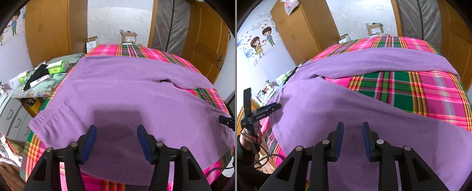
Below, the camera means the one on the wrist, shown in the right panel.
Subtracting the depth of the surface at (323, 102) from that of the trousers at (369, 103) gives -3.1 cm.
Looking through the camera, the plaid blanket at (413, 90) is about 15.6 cm away.
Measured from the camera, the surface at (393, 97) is 16.0 cm away.
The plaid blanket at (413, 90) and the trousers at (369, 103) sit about 9.6 cm from each other.
